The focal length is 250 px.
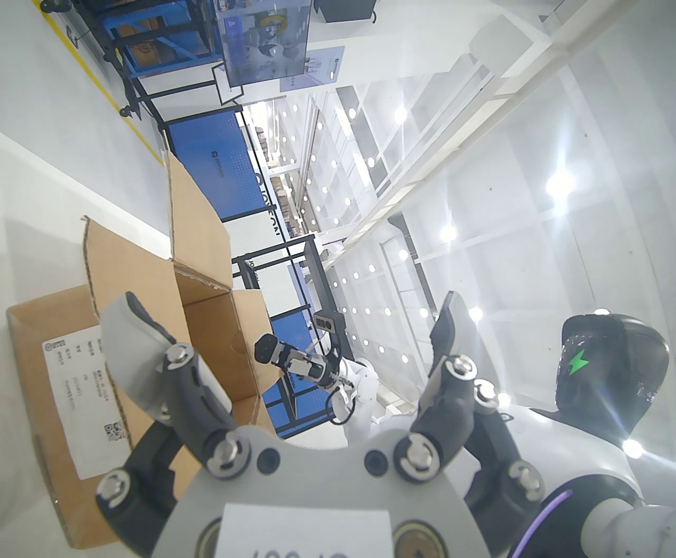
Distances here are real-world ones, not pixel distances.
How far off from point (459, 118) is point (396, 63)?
1.424 m

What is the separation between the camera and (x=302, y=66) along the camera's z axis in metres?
2.378

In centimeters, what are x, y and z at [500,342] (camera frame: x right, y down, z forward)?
(365.4, 121.2, 506.5)

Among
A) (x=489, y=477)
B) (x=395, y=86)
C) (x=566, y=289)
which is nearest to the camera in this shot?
(x=489, y=477)

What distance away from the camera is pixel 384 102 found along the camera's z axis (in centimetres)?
486.3

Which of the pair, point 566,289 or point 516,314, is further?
point 516,314

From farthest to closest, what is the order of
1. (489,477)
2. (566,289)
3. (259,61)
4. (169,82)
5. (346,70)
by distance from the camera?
(566,289), (346,70), (169,82), (259,61), (489,477)

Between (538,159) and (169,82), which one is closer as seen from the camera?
(169,82)

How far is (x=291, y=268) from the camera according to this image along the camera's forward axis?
3285 mm

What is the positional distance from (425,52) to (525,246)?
341.3 cm

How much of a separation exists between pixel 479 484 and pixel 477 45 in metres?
5.135

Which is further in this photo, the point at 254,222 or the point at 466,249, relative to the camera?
the point at 466,249

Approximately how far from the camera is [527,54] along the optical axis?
2.845 meters

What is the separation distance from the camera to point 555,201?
3.884 m

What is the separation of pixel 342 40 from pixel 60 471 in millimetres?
3995

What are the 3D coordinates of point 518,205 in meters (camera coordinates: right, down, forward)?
(3.334, -1.326, 4.169)

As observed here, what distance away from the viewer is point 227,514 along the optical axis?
0.048 meters

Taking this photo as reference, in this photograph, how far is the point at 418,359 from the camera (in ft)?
21.211

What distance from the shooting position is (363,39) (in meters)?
2.865

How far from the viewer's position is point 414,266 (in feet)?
20.756

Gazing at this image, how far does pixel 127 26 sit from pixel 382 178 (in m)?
4.877

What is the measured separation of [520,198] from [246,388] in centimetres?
527.7

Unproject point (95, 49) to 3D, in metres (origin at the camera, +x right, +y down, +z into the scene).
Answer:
(-1.910, -1.968, 1.858)
